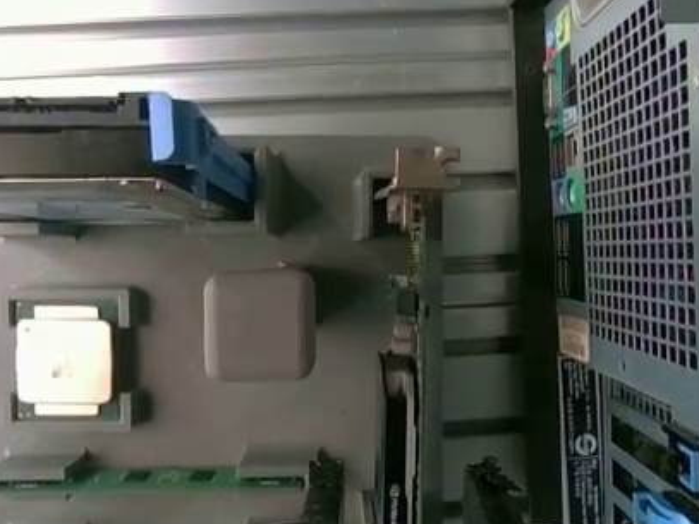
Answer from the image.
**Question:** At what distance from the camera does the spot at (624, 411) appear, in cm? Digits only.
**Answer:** 28.5

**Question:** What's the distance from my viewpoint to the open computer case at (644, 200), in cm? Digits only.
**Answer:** 21.5

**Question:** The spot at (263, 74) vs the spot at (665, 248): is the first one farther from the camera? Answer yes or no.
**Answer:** Yes.

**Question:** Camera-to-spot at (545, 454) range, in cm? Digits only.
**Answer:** 31.3

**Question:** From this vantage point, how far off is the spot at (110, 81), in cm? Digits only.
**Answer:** 32.7

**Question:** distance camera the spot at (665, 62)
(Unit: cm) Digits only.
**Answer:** 19.8

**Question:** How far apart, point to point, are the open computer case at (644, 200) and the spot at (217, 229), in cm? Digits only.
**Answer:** 16.6

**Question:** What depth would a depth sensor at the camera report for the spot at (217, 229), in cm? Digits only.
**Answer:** 28.5

